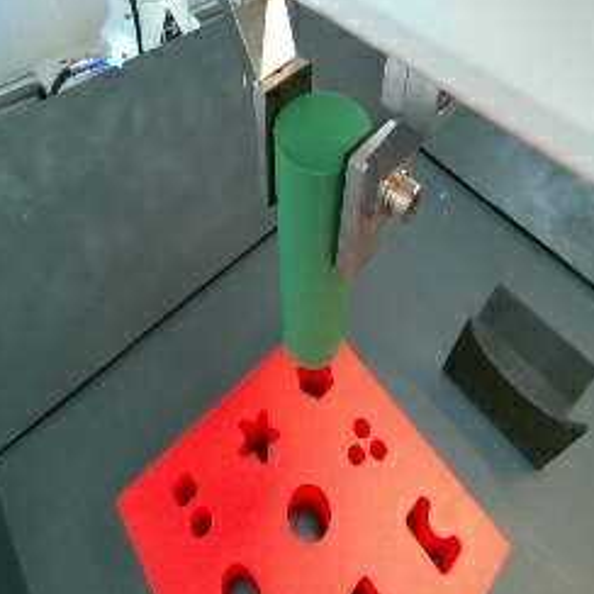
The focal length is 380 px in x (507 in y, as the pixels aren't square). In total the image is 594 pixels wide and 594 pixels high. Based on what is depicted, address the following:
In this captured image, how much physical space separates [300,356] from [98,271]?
0.312m

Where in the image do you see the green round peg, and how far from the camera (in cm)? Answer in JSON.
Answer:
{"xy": [310, 237], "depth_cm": 13.6}

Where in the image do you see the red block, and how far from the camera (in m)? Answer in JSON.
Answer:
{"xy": [220, 500], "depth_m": 0.312}

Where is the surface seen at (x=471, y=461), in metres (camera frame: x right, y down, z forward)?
(0.178, 0.126, 0.390)

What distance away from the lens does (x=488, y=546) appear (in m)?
0.306

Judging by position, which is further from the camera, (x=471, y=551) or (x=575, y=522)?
(x=575, y=522)

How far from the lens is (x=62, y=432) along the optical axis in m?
0.384

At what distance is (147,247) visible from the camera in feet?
1.428

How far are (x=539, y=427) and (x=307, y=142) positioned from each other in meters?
0.356

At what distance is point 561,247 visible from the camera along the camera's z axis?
1.754 feet

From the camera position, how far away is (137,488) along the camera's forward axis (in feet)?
1.029

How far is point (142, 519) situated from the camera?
0.993ft

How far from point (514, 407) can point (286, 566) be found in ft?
0.818

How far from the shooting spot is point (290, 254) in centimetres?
14.7

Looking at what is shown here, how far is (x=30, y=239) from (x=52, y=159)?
0.213 feet

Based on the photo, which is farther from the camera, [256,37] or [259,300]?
[259,300]

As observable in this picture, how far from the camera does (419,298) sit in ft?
1.599

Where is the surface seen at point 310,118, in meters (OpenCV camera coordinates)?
(0.005, -0.045, 0.128)

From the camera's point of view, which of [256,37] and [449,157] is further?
[449,157]
